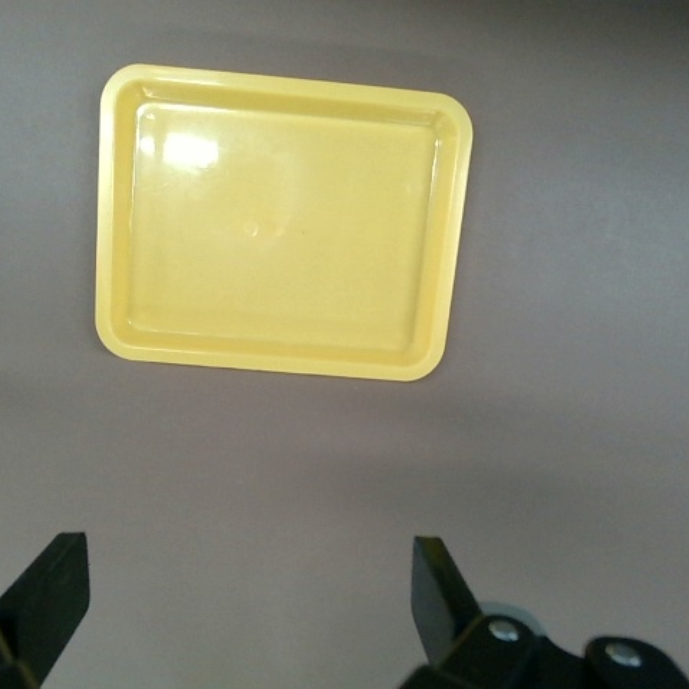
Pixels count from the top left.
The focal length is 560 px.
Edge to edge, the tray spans 33.2 centimetres.
